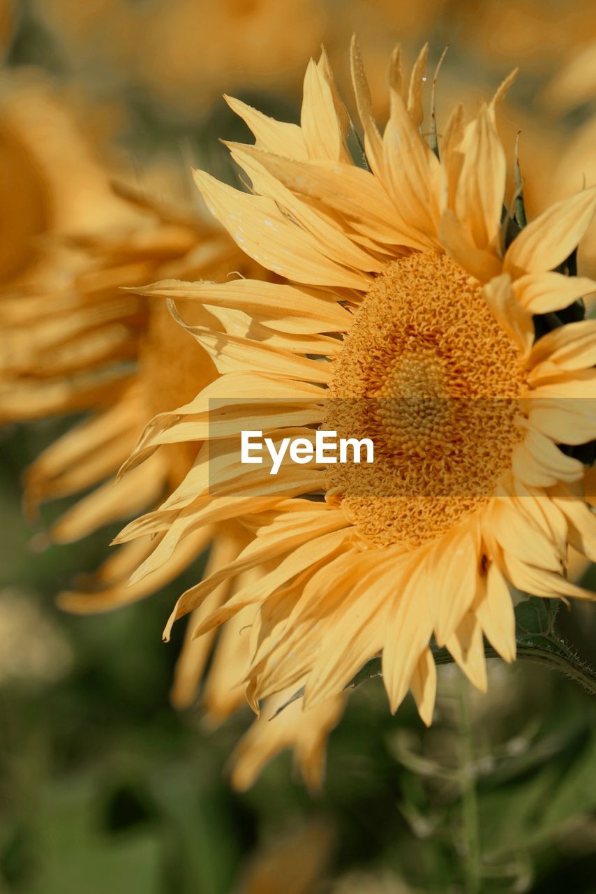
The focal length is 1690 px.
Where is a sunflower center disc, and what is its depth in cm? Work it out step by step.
Pixel: (424, 402)
Endpoints: (408, 545), (438, 255)
Size in the image = √((438 − 408)² + (545 − 255)²) = 292 px
Physical size ≈ 12.0 cm
Depth = focal length × physical size / size in the image = 1690 × 12.0 / 292 = 69.5 cm
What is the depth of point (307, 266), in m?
0.730
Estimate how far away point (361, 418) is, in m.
0.721
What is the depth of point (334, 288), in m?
0.744
